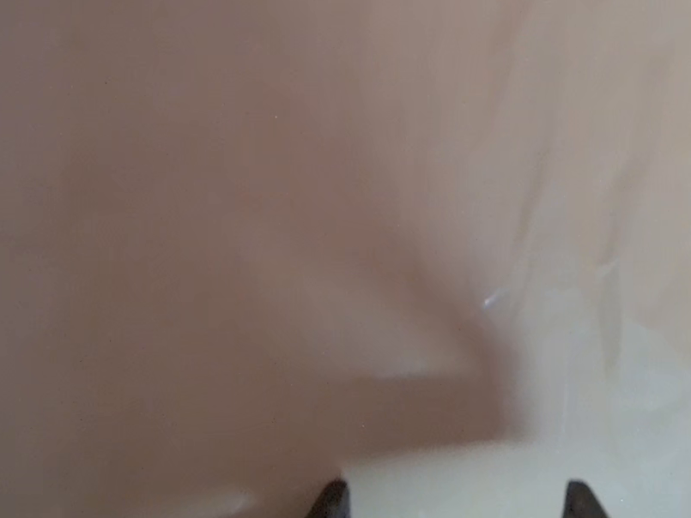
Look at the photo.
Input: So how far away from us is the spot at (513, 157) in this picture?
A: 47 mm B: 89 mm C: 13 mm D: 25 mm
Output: B
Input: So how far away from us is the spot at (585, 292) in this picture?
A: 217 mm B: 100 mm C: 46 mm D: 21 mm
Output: B
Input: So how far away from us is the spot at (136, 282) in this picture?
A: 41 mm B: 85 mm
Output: B
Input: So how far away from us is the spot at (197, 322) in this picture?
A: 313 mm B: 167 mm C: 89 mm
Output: C
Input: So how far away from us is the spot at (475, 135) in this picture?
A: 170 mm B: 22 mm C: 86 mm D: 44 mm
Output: C
